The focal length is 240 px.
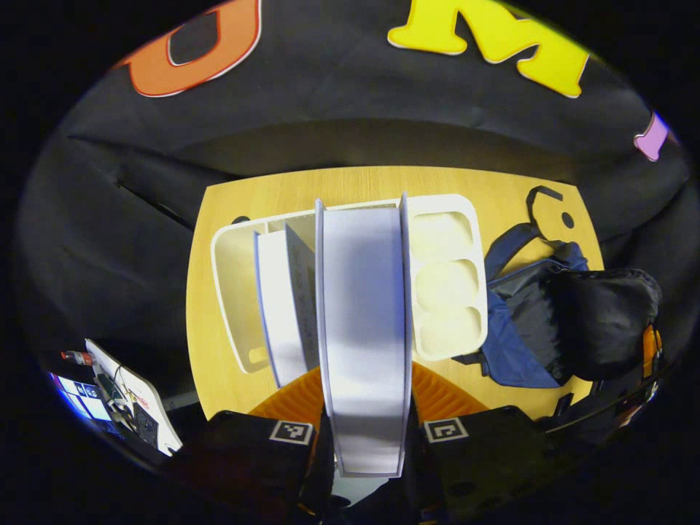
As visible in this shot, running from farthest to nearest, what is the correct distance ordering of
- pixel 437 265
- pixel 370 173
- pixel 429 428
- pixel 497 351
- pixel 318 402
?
pixel 370 173 → pixel 497 351 → pixel 437 265 → pixel 318 402 → pixel 429 428

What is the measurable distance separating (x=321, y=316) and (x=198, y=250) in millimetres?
454

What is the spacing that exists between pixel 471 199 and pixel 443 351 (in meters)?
0.339

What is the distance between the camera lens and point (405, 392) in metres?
0.090

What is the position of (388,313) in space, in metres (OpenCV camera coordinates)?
(0.017, 0.026, 0.099)

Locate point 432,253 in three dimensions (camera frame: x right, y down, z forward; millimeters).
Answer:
(83, -11, 225)

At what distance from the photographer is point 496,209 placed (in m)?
0.391

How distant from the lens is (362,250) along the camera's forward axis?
105 millimetres

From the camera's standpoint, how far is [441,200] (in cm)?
22.8

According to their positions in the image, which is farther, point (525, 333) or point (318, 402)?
point (525, 333)

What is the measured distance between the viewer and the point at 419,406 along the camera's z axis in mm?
81

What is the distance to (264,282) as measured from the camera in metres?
0.175

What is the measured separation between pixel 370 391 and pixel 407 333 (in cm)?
3.7

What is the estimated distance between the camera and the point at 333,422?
88 mm

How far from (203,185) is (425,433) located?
66.8 centimetres

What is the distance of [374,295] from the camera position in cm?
10.1

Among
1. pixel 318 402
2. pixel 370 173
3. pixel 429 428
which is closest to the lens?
pixel 429 428

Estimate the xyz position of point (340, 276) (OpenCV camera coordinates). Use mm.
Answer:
(-4, 7, 104)

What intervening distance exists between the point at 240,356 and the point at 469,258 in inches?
11.84

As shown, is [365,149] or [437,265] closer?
[437,265]

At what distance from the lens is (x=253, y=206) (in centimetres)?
43.3

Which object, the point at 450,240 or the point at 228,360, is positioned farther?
the point at 228,360

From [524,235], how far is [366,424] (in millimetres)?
428
